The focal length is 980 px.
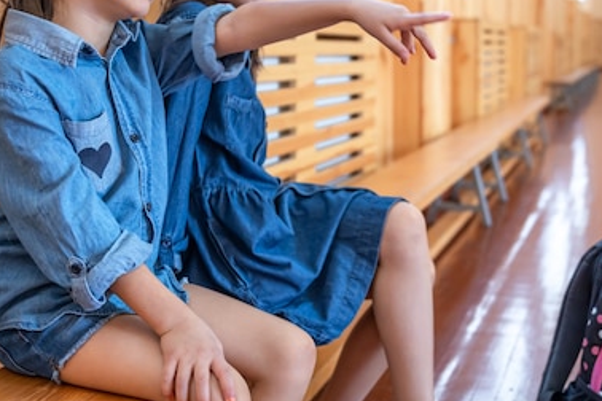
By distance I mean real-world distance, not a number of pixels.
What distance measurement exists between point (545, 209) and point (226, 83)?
3670 millimetres

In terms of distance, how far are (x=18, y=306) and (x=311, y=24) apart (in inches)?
23.9

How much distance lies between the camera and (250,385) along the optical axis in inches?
62.7

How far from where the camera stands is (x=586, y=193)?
5662 mm

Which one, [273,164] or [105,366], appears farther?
[273,164]

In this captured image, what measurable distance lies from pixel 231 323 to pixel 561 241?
3.10 meters

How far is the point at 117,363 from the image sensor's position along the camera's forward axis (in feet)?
4.62

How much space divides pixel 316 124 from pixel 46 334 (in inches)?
83.3

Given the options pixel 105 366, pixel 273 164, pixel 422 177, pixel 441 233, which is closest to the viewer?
pixel 105 366

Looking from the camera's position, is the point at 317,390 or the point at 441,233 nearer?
the point at 317,390

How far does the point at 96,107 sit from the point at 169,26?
0.27 meters

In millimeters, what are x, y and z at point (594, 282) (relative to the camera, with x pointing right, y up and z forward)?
(642, -180, 2105)

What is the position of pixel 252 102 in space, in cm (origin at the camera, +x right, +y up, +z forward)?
(-9, 19, 191)

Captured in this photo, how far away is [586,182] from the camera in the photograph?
6070mm

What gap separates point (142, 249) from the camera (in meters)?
1.40

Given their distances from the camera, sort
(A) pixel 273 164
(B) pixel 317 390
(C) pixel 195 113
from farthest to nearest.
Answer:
1. (A) pixel 273 164
2. (B) pixel 317 390
3. (C) pixel 195 113

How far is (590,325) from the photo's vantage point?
6.87 ft

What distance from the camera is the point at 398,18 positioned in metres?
1.48

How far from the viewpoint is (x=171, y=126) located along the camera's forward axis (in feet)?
5.92

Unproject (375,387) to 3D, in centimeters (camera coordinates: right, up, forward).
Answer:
(20, -50, 262)

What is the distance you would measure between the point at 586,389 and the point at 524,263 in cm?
195

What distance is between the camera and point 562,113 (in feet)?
37.3
